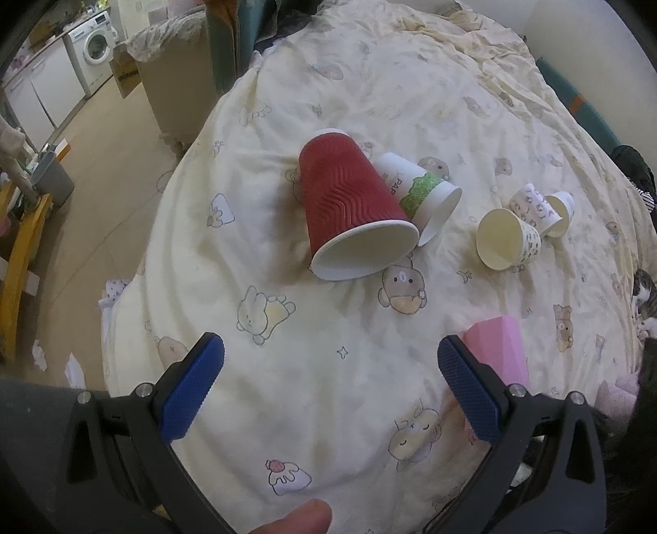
Please determine whether the spot at (451,106) is closer to the camera than the spot at (297,391). Reply YES or NO. Answer: NO.
What's the z-distance of the spot at (193,93) from the camera? Give it in centimetres. Just the number. Answer: 56.4
Please determine how far apart the spot at (297,391) and the spot at (364,364) are. Give it in centimetres. Just the number. Answer: 5.6
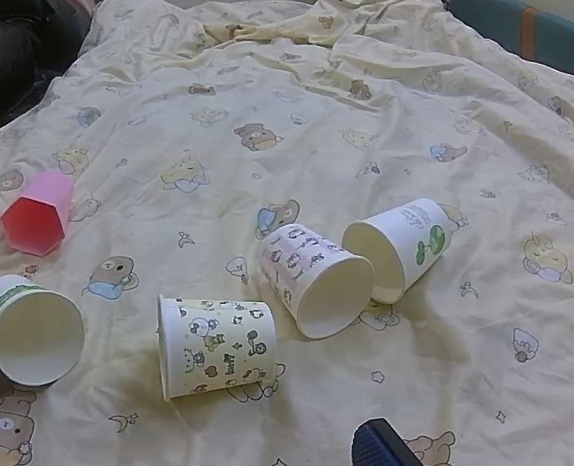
Please determine whether the spot at (195,20) is closer to the camera than the spot at (284,389). Reply YES or NO. Answer: NO.
What's the z-distance of the spot at (229,132) from the camera? Give it in centimetres. Just the number. Answer: 57.1
Please determine how far apart the spot at (229,132) and the spot at (303,200) are. Give it in centimetres. Just the number. Answer: 18.8
